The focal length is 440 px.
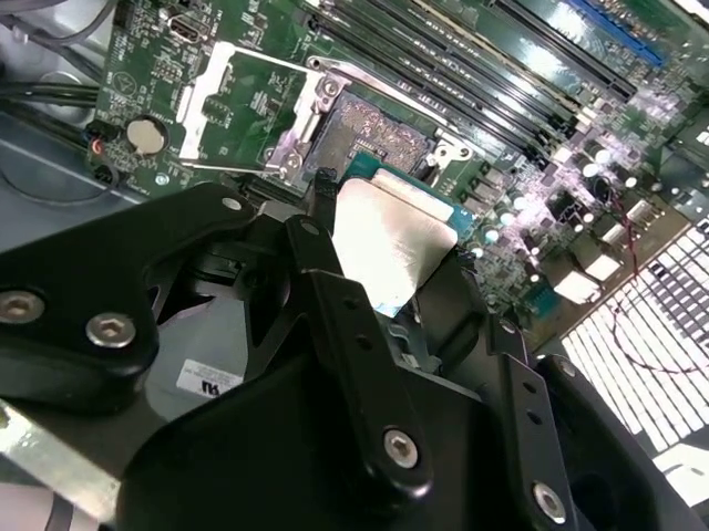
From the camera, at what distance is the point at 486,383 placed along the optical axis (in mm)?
96

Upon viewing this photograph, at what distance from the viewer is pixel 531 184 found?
259 mm

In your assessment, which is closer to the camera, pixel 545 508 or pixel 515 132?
pixel 545 508

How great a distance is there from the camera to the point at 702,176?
0.231 meters

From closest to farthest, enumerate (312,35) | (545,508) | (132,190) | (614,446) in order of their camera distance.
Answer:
(545,508) → (614,446) → (312,35) → (132,190)

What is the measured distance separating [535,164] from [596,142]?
1.55 inches

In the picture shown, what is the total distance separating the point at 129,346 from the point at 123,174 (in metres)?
0.237

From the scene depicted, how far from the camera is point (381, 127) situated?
23.7cm

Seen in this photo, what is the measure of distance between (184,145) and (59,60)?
11.1cm

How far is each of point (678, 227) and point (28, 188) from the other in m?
0.349

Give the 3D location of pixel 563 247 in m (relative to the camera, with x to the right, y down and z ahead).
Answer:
(0.136, -0.010, 0.282)

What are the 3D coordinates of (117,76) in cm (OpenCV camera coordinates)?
(-12.4, -9.9, 23.0)

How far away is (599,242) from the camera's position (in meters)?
0.265

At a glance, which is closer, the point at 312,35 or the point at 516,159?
the point at 312,35

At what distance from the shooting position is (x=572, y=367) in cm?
11.3

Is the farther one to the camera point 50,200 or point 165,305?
point 50,200

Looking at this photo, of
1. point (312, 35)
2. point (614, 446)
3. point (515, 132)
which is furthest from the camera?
point (515, 132)

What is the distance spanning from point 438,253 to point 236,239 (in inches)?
2.93

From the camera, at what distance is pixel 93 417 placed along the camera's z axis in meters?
0.060

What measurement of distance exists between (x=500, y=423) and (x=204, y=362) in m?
0.161

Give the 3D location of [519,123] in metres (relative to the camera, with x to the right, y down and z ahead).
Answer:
(0.090, -0.076, 0.236)

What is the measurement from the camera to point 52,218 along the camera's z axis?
0.225 meters

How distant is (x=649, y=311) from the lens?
0.233 m
